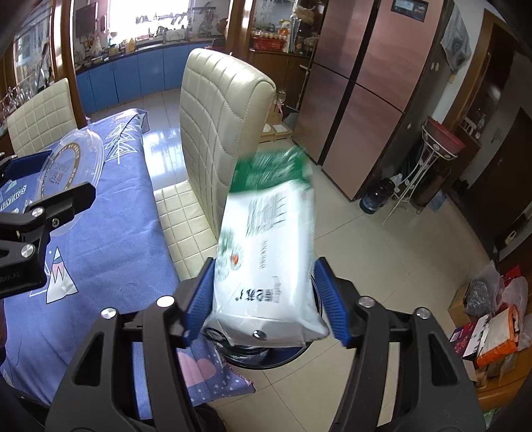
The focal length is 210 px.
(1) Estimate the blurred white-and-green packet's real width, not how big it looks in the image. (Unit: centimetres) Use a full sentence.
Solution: The real width of the blurred white-and-green packet is roughly 5.2cm.
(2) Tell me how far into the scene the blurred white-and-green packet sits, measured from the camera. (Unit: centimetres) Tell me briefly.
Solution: The scene depth at the blurred white-and-green packet is 10.1cm.
